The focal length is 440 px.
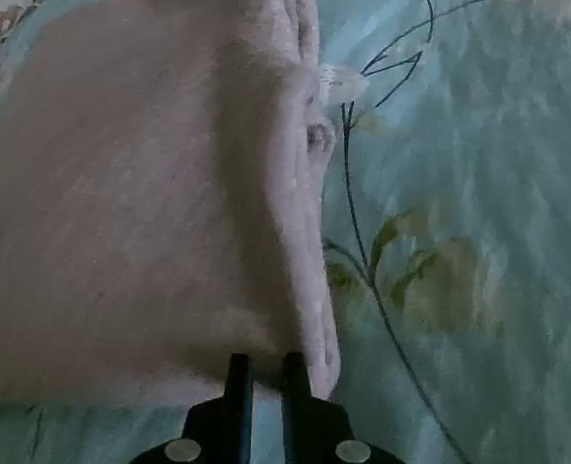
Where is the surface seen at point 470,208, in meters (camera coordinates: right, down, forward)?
(0.065, -0.009, 0.145)

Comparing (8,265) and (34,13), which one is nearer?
(8,265)

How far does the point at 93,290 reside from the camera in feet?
0.486

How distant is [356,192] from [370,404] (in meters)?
0.084

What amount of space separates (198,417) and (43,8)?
57.6 centimetres

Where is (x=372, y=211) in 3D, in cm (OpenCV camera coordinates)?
(3.3, -0.8, 16.6)

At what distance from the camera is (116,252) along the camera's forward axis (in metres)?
0.152

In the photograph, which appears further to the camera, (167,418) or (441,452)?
(167,418)

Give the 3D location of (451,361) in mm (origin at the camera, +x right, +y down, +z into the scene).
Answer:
(50, 38, 120)

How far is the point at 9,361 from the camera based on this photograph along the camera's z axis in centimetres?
14.9

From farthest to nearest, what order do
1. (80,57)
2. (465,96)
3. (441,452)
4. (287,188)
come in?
(80,57) → (465,96) → (287,188) → (441,452)

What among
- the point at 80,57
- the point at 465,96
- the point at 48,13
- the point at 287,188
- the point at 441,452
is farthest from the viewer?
the point at 48,13

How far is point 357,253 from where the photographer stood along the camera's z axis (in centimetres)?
15.9

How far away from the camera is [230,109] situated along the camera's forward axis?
156mm

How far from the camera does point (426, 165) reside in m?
0.166

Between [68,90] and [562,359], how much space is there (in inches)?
9.84

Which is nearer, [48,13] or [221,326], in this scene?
[221,326]

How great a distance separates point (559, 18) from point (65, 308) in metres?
0.272

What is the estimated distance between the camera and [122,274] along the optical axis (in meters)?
0.148

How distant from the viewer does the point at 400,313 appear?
5.46 inches

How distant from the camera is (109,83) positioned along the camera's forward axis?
0.198m

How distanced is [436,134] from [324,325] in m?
0.096

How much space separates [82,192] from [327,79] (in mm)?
129
